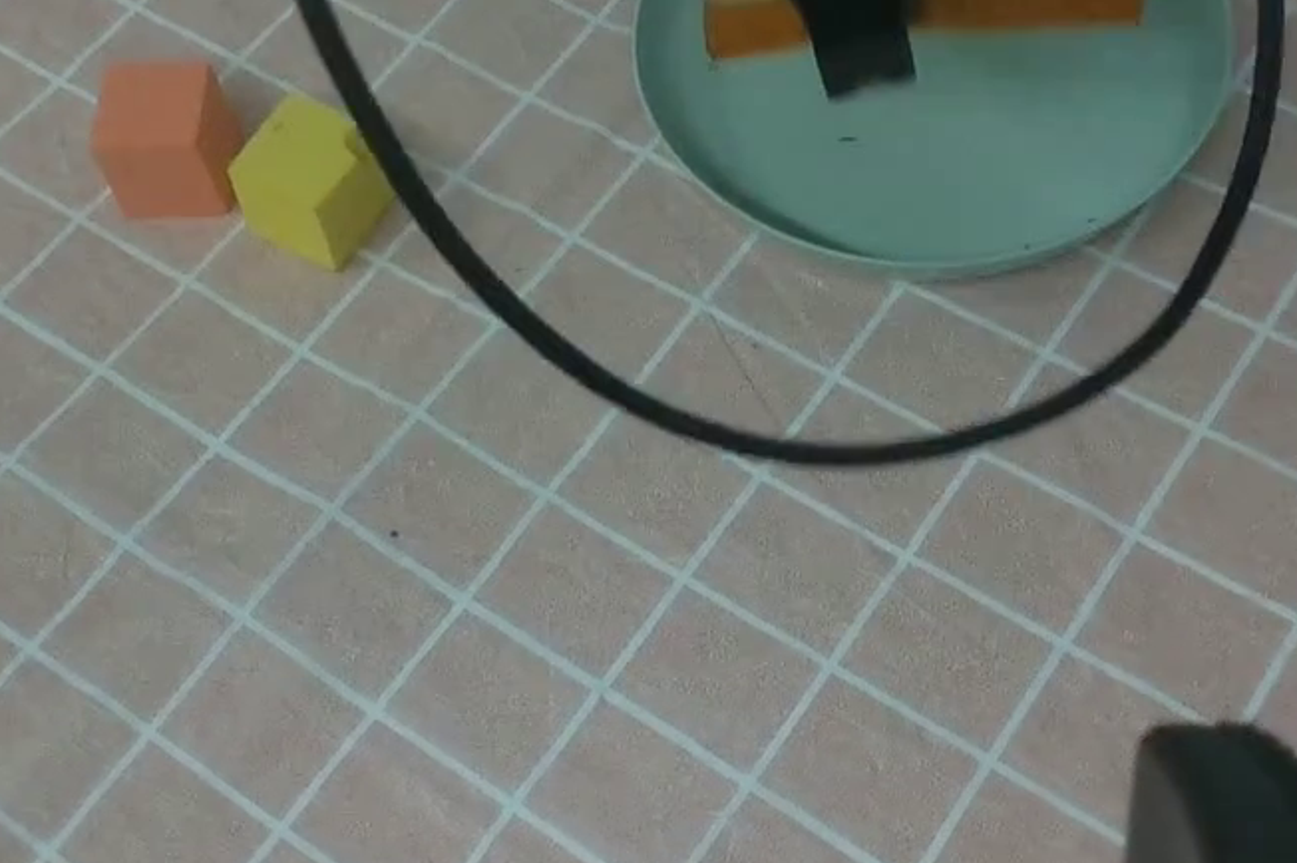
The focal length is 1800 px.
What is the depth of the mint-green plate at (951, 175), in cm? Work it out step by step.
True size ≈ 17.9 cm
Opposite edges: (661, 130), (1233, 36)
Size in pixels = √((1233 − 661)² + (130 − 36)²) = 580 px
Depth = focal length × true size ÷ size in pixels = 1800 × 17.9 ÷ 580 = 55.6 cm
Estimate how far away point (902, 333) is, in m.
0.542
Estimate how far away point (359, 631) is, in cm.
50.9
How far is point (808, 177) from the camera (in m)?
0.570
